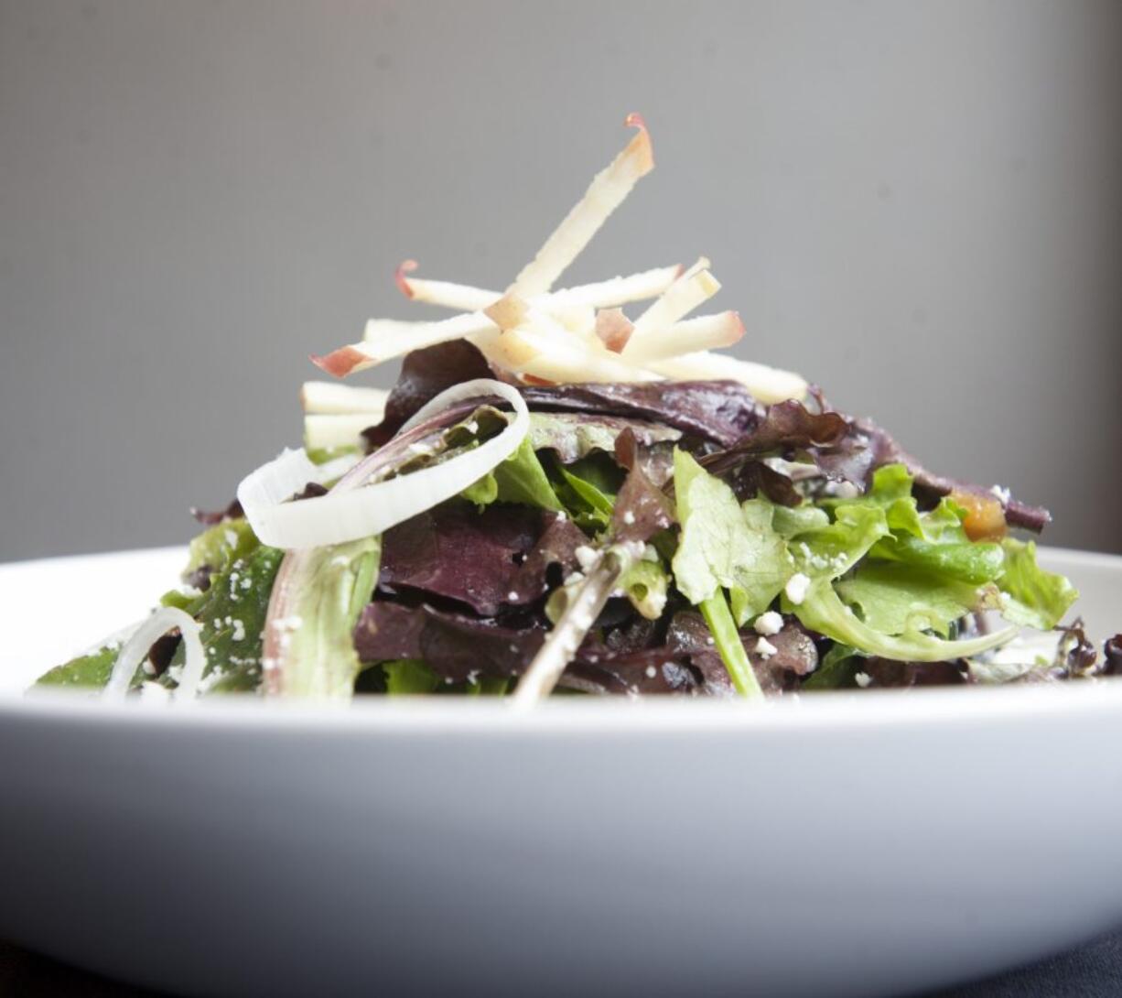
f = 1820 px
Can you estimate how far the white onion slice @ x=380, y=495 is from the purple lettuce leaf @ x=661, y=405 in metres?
0.068

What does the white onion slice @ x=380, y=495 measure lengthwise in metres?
0.047

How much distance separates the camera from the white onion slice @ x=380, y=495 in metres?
0.287

